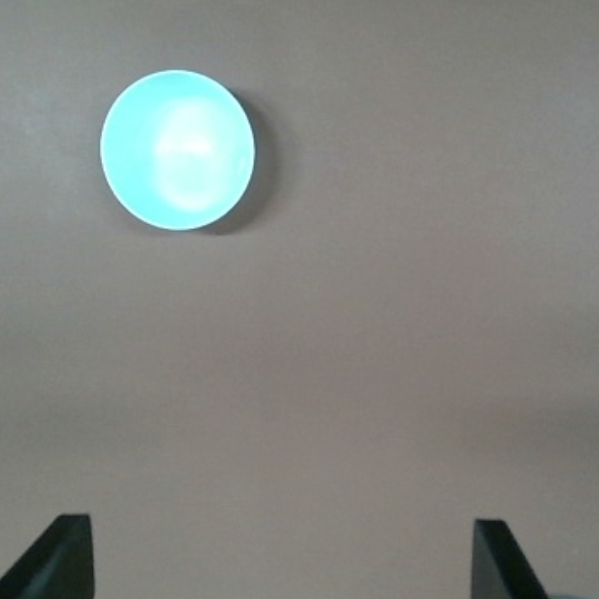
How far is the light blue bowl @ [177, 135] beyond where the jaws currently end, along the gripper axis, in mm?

385 mm along the approach axis.

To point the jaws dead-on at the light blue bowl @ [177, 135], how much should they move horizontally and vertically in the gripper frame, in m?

In the gripper frame, pointing the fingers straight at the light blue bowl @ [177, 135] calls for a shift of 0.111 m to the left and 0.149 m up.

